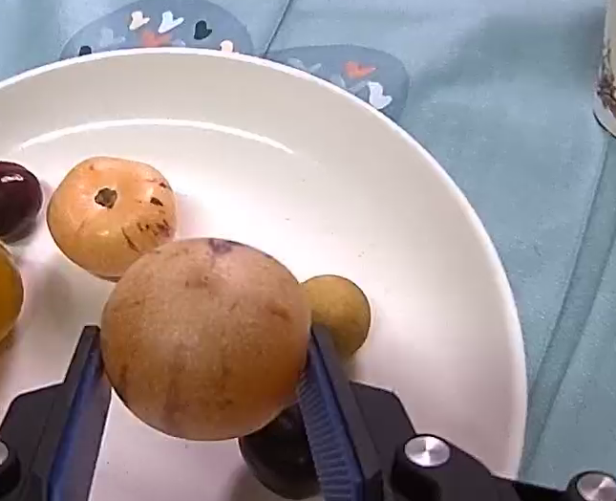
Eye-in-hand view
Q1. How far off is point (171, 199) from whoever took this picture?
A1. around 0.193 metres

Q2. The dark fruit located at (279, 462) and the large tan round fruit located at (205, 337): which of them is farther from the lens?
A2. the dark fruit

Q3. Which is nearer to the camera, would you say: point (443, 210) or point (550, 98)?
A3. point (443, 210)

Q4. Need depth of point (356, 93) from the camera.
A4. around 0.255 metres

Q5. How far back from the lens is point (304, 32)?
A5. around 0.275 metres

